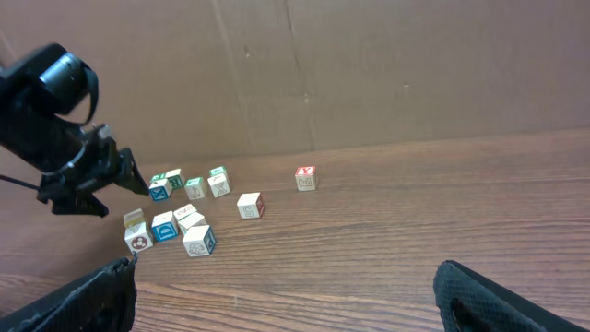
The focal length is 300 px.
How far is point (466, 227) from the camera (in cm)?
35.3
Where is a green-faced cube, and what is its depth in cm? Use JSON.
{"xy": [195, 187], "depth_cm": 55.0}
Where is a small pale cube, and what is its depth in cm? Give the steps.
Pixel: (199, 241)
Opposite edges: (197, 226), (200, 255)
Apparent size = √((200 - 197)² + (255 - 226)²) = 29 px
True size ≈ 4.0 cm
Distance from the camera = focal length · true size / apparent size = 300 · 4.0 / 29 = 41.4 cm
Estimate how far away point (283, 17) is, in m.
0.549
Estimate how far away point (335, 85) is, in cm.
58.1
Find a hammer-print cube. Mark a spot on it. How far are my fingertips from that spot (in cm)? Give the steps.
Where the fingertips would meet: at (291, 274), depth ≈ 9.5 cm
Hammer-print cube: at (164, 230), depth ≈ 45.3 cm
Forward = object depth - fingertip depth = 45.3 - 9.5 = 35.8 cm
Right of the fingertips ≈ -19.4 cm
Down from the fingertips ≈ 6.4 cm
Straight-line distance = √(forward² + right² + down²) = √(35.8² + (-19.4)² + 6.4²) = 41.2 cm
